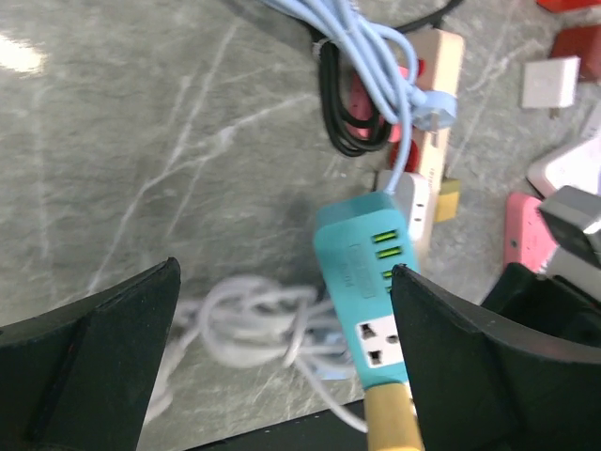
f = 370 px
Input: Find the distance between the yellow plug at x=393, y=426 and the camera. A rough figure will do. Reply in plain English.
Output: The camera is 8 in from the yellow plug at x=393, y=426.
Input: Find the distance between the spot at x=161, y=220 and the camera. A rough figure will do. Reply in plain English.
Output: The camera is 10 in from the spot at x=161, y=220.
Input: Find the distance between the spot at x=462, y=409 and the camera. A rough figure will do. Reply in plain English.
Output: The camera is 3 in from the spot at x=462, y=409.
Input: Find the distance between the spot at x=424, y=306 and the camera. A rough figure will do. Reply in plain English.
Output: The camera is 4 in from the spot at x=424, y=306.
